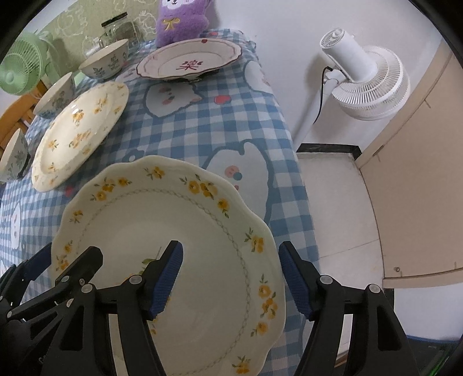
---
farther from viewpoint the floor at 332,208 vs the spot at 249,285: The floor at 332,208.
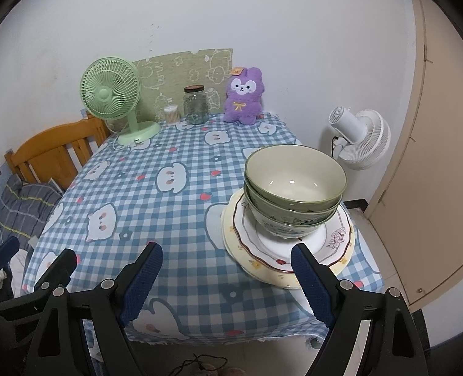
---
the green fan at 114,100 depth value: 438 mm.
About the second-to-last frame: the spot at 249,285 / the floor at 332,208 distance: 989 mm.
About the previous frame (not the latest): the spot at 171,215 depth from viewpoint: 142 mm.
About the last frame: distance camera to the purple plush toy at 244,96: 597 mm.
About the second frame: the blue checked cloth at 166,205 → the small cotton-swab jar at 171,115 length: 428 mm.
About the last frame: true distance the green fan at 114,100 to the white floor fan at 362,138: 895 mm.
